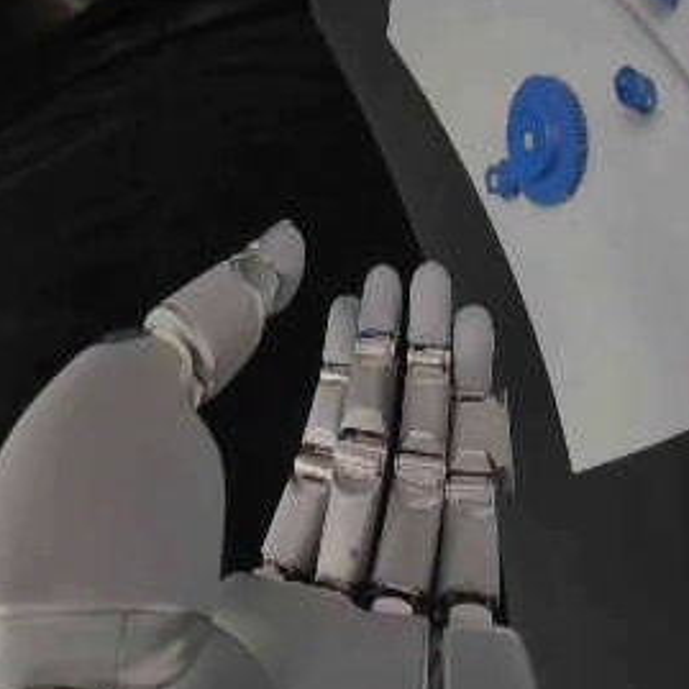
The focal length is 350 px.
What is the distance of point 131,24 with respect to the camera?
1.079 meters

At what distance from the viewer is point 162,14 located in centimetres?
111.4

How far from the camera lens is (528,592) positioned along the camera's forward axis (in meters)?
0.266

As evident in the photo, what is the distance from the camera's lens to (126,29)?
3.542 feet

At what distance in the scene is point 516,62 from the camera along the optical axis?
177 millimetres

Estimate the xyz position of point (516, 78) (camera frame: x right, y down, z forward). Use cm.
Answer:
(10.8, -12.3, 18.1)

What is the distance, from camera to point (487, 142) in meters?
0.226

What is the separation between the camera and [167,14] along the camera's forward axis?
1.123m

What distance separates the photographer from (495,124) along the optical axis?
0.213 meters

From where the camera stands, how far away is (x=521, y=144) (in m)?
0.176

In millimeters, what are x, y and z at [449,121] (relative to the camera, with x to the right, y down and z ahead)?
(92, -143, 268)
